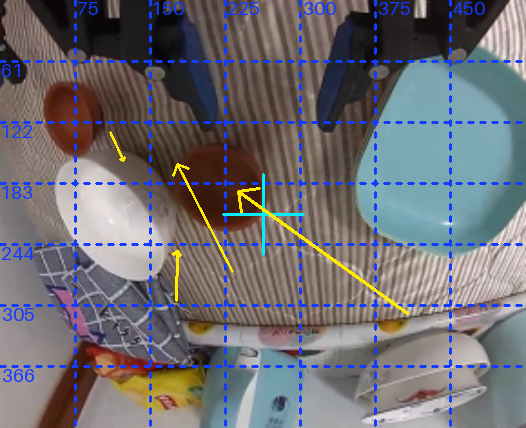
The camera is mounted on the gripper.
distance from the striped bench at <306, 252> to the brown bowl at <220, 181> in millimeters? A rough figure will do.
105 mm.
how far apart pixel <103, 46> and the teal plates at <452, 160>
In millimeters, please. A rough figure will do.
215 mm.
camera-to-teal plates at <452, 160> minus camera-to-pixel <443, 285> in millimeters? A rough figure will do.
-88 mm.
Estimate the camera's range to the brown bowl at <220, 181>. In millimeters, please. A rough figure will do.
215 mm.
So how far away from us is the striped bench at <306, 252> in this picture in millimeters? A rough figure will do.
253 mm.
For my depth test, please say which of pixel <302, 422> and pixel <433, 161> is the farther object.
Pixel <302, 422>.
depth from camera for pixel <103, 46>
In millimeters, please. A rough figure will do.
62 mm.
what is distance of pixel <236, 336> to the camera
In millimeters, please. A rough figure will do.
324 mm.
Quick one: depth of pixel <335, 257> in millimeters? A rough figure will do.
249 mm.
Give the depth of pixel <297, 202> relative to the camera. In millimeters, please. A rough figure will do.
223 mm.
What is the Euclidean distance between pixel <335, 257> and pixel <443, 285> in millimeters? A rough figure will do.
140 mm.
